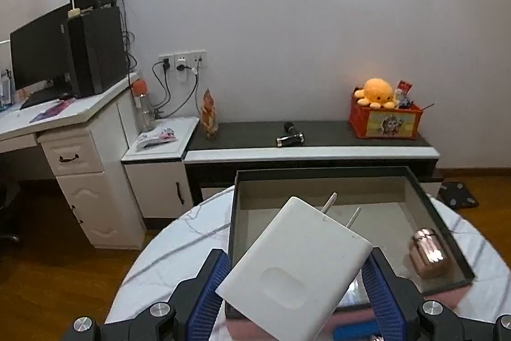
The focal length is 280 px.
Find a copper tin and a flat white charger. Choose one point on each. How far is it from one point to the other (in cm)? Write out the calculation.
Copper tin: pixel (427, 253), depth ≈ 31.4 cm
Flat white charger: pixel (295, 278), depth ≈ 9.2 cm
Gap in the image plane ≈ 17.7 cm
Depth gap = 31.4 - 9.2 = 22.2 cm
Total distance = √(gap in the image plane² + depth gap²) = √(17.7² + 22.2²) = 28.4 cm
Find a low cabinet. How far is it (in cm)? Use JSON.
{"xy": [313, 148], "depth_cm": 120.8}
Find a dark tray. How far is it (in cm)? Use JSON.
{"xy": [390, 227], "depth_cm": 40.2}
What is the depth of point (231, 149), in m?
1.181
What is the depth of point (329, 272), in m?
0.093
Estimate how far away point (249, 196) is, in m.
0.432
